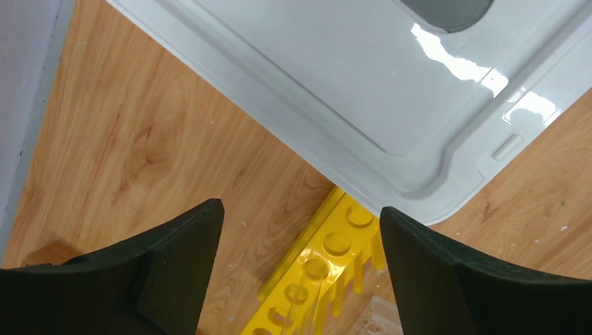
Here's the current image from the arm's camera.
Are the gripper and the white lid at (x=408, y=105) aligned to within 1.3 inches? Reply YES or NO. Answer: NO.
